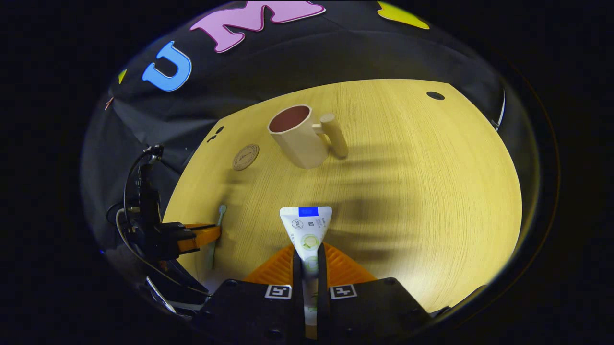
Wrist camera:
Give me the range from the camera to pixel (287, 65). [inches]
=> About 15.2 in.
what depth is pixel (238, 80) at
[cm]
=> About 44.7 cm.
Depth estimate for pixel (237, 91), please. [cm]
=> About 51.4 cm.
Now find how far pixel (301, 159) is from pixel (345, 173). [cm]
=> About 7.9 cm.
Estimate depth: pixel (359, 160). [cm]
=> About 25.1 cm.
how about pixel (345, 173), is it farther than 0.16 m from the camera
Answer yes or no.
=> Yes.
